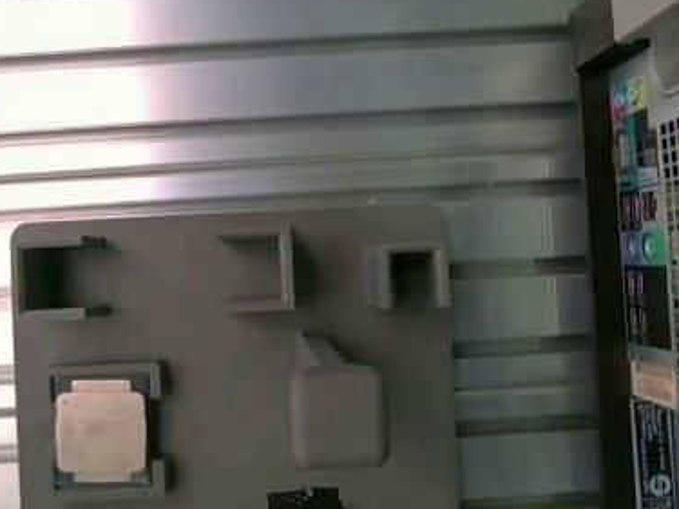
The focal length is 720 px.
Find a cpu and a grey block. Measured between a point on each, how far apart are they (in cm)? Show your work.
Cpu: at (102, 435), depth ≈ 34.3 cm
Grey block: at (335, 412), depth ≈ 21.8 cm
Gap in the image plane ≈ 10.7 cm
Depth gap = 34.3 − 21.8 = 12.5 cm
Straight-line distance = √(gap in the image plane² + depth gap²) = √(10.7² + 12.5²) = 16.5 cm
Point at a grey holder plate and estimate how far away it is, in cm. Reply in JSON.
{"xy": [210, 345], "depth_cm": 35.9}
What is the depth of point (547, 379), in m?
0.363
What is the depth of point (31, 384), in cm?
35.9
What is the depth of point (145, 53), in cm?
37.0
